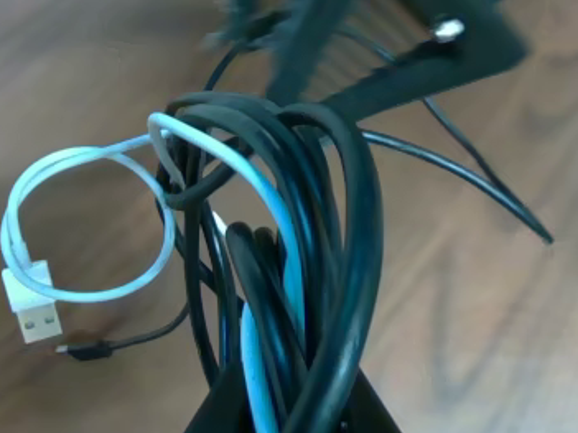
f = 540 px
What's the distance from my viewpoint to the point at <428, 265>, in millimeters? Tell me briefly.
Maybe 386mm.
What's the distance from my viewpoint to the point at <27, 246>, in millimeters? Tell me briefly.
Maybe 385mm.
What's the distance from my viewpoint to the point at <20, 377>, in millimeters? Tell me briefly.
Maybe 347mm.
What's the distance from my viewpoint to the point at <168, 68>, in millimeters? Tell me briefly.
Maybe 455mm.
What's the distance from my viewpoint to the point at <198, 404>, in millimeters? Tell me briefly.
Maybe 343mm.
